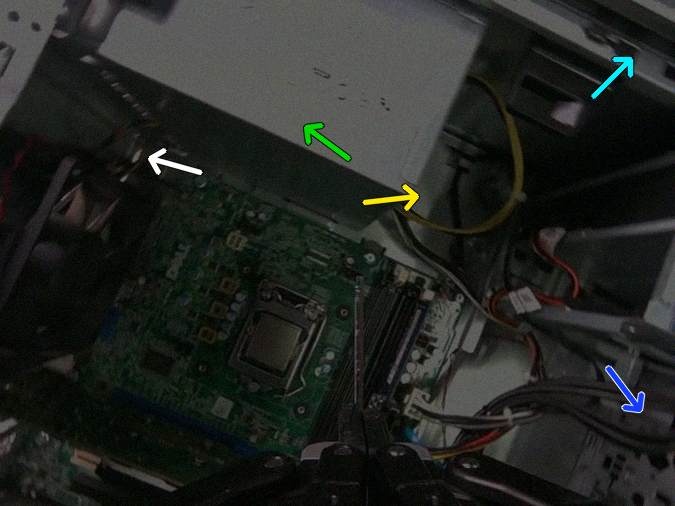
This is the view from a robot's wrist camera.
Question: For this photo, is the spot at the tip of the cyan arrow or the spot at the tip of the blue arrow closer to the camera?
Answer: the spot at the tip of the cyan arrow

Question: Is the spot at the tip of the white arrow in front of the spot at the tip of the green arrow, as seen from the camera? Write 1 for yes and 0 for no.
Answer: 0

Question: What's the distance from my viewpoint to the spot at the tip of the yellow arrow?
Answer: 31.9 cm

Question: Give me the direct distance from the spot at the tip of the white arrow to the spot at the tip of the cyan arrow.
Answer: 24.6 cm

